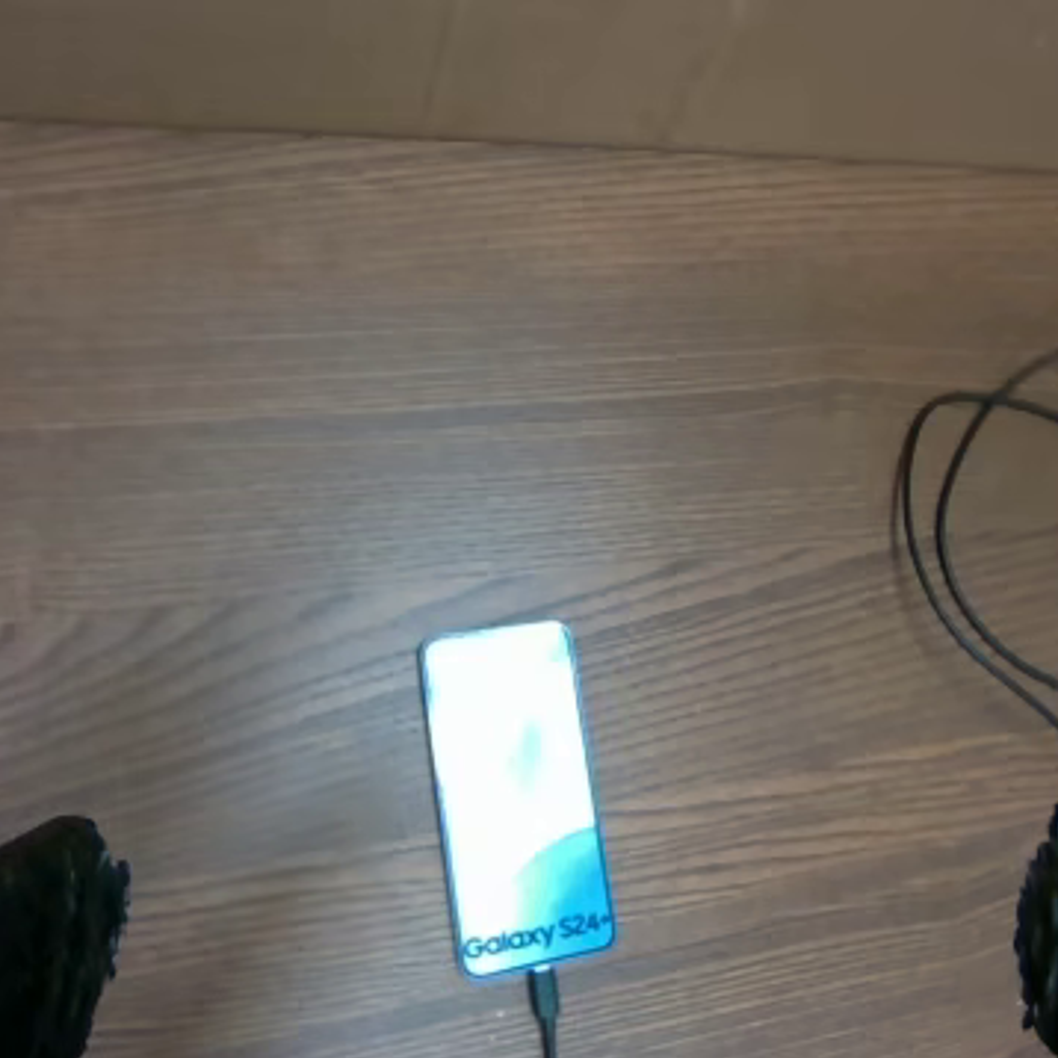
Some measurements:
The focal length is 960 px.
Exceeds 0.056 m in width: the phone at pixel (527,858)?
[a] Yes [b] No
a
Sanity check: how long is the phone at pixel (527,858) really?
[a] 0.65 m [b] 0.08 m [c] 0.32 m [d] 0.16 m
d
